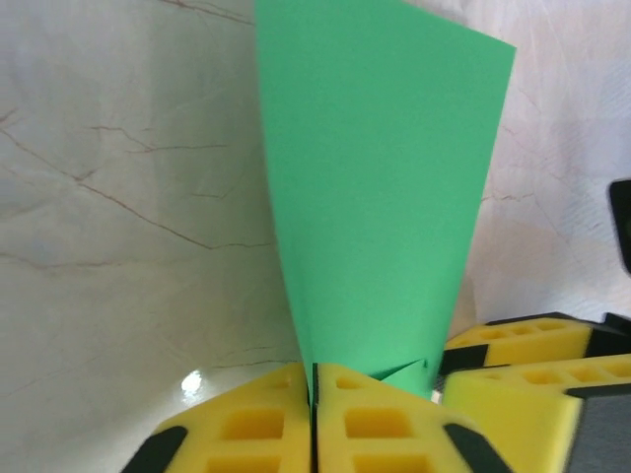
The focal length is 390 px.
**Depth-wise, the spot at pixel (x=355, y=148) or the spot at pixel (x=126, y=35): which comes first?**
The spot at pixel (x=126, y=35).

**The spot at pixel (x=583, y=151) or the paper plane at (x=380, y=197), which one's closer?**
The paper plane at (x=380, y=197).

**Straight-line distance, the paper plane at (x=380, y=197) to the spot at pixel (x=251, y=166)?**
1.9 inches.

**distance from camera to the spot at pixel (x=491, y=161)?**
6.1 inches.

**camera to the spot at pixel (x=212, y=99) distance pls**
3.3 inches.

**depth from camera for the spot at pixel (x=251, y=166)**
3.6 inches.

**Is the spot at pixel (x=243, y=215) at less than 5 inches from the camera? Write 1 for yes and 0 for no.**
1

